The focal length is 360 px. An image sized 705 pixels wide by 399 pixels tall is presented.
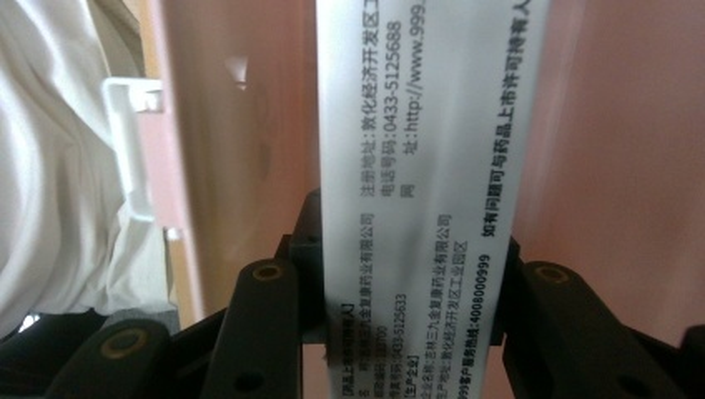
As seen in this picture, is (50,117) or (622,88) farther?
(50,117)

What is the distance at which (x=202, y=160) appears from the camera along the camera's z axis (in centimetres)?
10.7

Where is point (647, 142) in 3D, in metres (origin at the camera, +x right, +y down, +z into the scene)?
(0.157, -0.030, 0.190)

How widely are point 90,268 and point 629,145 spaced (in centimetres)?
38.8

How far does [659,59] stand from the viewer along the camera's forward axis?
177mm

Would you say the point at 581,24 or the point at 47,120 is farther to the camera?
the point at 47,120

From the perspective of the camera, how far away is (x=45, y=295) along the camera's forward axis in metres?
0.305

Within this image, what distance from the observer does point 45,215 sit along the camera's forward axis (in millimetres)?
256

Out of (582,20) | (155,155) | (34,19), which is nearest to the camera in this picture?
(155,155)

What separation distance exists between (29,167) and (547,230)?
13.26 inches

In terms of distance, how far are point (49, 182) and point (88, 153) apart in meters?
0.031

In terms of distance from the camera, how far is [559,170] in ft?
0.670

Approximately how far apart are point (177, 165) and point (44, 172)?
21.5 cm

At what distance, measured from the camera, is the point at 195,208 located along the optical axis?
4.17 inches

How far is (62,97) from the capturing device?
0.228 meters

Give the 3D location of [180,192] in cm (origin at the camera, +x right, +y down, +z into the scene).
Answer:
(-4.8, -0.2, 10.0)

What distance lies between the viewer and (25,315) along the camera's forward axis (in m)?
0.308

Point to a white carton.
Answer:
(424, 167)
